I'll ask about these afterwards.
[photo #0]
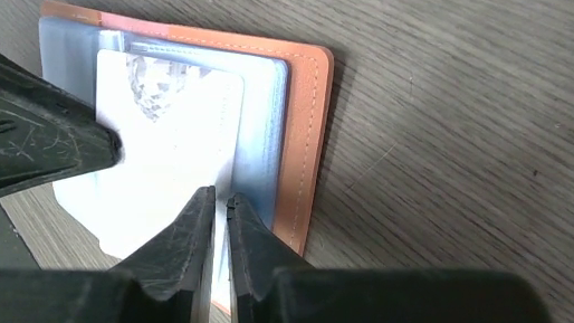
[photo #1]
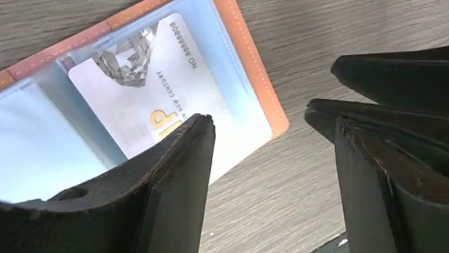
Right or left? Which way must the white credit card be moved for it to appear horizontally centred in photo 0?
right
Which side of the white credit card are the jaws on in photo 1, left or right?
right
